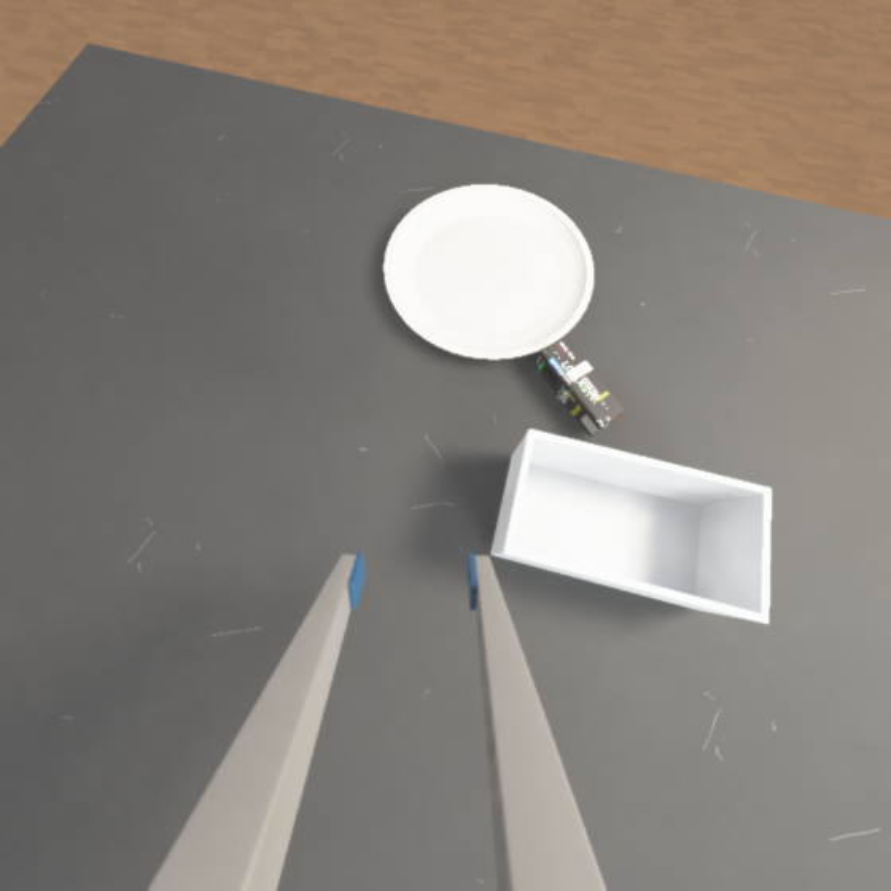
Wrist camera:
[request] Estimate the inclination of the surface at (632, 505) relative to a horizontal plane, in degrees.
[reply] 0 degrees
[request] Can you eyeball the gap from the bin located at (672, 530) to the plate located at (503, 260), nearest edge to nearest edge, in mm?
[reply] 56 mm
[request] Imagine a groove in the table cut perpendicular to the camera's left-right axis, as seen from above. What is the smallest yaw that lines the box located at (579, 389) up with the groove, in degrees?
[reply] 35 degrees
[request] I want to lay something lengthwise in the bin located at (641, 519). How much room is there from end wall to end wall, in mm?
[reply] 102 mm
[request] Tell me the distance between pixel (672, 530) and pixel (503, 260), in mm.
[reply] 193 mm
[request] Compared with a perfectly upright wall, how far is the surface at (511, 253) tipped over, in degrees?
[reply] 90 degrees
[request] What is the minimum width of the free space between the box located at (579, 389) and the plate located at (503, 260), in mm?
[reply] 4 mm
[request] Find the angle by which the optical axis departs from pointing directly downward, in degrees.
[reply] 16 degrees
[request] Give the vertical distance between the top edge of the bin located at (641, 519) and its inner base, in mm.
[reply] 43 mm
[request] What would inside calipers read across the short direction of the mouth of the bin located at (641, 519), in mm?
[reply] 51 mm
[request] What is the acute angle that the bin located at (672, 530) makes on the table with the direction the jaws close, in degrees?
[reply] 14 degrees
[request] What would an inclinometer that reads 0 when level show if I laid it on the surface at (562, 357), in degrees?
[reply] 0 degrees
